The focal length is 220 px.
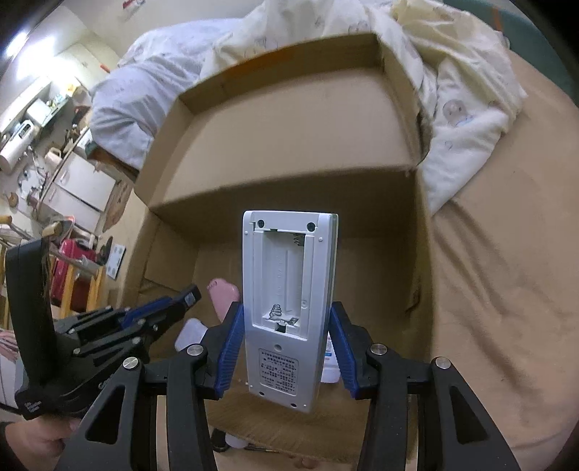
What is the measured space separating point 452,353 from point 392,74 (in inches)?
10.48

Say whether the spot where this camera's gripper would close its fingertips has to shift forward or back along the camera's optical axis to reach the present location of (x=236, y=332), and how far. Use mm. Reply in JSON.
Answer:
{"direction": "back", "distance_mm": 32}

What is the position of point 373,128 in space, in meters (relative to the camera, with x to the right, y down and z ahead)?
(0.068, -0.097, 0.147)

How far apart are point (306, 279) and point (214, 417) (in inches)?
4.93

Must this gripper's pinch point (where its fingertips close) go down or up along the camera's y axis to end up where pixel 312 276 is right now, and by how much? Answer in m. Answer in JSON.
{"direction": "up", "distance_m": 0.025}

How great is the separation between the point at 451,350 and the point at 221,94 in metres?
0.412

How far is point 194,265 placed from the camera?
1.001ft

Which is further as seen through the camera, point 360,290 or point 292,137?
point 360,290

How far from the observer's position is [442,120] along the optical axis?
0.639ft

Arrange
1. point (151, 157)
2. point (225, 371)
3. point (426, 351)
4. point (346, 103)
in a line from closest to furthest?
point (225, 371), point (426, 351), point (346, 103), point (151, 157)

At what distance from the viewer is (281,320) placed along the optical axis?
0.109m

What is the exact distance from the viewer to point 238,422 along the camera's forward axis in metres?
0.121

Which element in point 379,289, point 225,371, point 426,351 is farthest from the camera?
point 379,289

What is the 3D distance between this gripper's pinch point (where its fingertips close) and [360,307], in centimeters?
10.3

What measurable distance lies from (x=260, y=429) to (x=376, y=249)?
19.5 cm

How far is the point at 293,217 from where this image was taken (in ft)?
0.342

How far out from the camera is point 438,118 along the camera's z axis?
0.197 m

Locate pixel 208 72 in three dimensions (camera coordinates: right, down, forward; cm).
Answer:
(-14.6, -33.0, 29.4)

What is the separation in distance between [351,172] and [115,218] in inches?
93.71

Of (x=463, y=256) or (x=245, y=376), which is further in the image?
(x=245, y=376)

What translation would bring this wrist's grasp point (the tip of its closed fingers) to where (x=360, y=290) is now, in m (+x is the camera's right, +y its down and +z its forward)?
(0.070, 0.002, 0.080)

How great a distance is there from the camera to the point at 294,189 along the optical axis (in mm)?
171

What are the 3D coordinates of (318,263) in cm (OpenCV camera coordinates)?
(1.3, 0.5, 9.8)

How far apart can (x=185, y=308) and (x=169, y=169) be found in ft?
0.573

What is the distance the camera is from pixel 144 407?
5.0 centimetres

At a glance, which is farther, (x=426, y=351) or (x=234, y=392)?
(x=234, y=392)

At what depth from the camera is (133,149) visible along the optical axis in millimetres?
392
